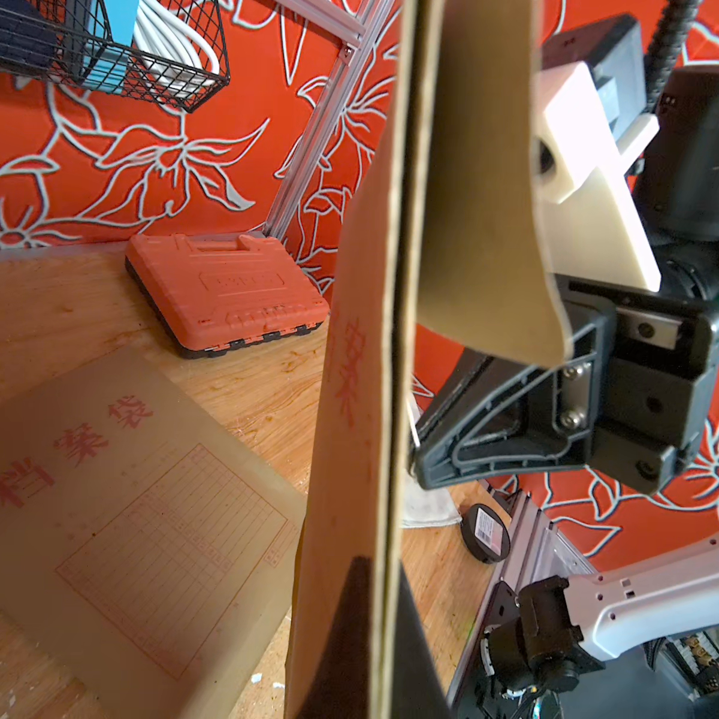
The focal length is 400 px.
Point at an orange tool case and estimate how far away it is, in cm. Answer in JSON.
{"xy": [231, 293], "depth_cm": 59.8}
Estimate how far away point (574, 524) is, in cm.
74.6
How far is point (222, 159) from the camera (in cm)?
68.3
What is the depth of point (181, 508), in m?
0.424
